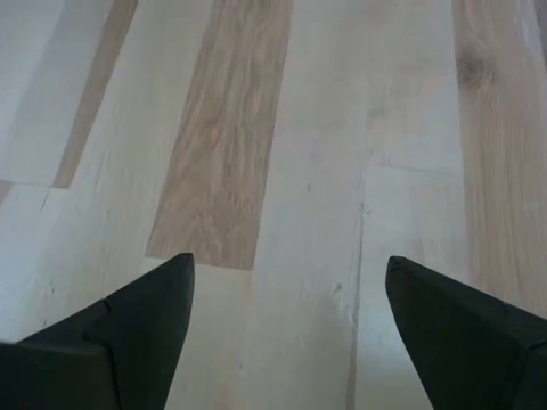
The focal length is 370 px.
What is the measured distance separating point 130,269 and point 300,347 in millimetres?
76

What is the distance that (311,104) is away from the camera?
18.5 centimetres

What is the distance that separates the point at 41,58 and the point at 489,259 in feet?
0.796

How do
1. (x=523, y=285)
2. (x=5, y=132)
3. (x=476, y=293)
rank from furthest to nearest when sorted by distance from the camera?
(x=5, y=132)
(x=523, y=285)
(x=476, y=293)

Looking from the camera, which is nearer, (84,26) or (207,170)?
(207,170)

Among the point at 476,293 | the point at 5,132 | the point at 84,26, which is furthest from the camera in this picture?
the point at 84,26

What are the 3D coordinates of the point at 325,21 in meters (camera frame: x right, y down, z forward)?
(0.028, -0.102, 0.206)

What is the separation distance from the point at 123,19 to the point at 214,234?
0.142 metres

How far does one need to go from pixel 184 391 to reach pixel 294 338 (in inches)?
1.79

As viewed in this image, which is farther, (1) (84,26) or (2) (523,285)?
(1) (84,26)

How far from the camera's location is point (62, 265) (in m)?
0.153

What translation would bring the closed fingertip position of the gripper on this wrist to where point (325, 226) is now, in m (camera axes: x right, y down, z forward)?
(0.016, -0.010, 0.051)

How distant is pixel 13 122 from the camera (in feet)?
0.595

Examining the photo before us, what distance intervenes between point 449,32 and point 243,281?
17.1 cm

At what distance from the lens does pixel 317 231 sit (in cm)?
15.9

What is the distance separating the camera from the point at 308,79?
0.626 feet

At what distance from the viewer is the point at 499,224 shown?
16.0 centimetres

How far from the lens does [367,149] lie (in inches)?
6.88

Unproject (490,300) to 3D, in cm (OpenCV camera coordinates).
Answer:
(4.5, 2.0, 7.9)

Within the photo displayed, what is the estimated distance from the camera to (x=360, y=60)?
0.640ft

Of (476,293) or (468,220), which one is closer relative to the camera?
(476,293)

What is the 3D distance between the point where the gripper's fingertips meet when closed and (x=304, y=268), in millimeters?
45

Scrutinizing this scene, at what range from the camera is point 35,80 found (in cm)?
19.2

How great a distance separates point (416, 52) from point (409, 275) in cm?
14.7

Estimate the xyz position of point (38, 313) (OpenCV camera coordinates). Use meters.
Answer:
(-0.096, 0.044, 0.146)

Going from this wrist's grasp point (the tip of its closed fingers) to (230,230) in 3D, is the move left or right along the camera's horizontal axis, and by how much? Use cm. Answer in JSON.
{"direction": "left", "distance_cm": 2.4}

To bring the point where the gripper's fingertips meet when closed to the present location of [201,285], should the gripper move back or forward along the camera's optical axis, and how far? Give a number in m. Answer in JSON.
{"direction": "forward", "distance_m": 0.041}
